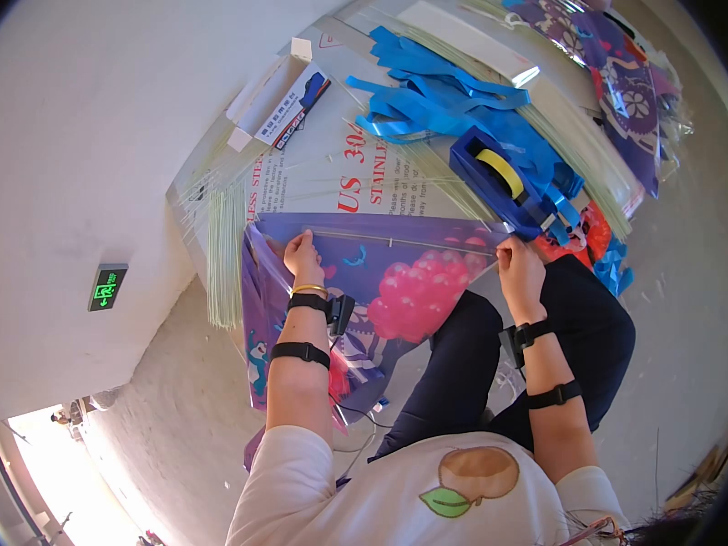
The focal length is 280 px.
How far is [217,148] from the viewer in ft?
2.259

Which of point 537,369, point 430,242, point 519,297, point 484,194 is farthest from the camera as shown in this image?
point 430,242

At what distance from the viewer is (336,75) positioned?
556 millimetres

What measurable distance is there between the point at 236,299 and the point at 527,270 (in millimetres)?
649

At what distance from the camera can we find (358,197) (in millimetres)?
551

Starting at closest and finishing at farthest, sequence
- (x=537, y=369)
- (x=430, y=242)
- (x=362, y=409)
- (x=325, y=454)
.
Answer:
(x=325, y=454), (x=537, y=369), (x=430, y=242), (x=362, y=409)

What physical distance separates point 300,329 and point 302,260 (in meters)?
0.144

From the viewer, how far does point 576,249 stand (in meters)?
0.711

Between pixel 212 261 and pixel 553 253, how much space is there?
39.90 inches

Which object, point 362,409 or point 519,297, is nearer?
point 519,297

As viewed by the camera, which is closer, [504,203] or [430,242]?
[504,203]

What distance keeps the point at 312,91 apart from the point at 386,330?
549 mm

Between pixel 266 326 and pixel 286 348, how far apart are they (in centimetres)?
27.0

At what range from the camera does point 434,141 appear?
19.42 inches

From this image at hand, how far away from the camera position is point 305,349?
14.78 inches

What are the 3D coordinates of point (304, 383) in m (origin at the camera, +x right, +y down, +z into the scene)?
(-0.077, 0.145, 0.342)

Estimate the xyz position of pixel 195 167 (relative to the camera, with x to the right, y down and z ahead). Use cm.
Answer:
(-52.2, -33.4, 71.7)

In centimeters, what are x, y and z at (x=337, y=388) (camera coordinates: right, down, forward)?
(-5.5, 25.2, 57.4)

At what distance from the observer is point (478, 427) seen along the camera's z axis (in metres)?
0.475

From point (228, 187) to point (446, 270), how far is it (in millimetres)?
573

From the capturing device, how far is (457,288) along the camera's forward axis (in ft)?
1.641

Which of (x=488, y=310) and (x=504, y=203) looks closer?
(x=504, y=203)

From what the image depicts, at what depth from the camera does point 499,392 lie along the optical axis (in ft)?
2.975
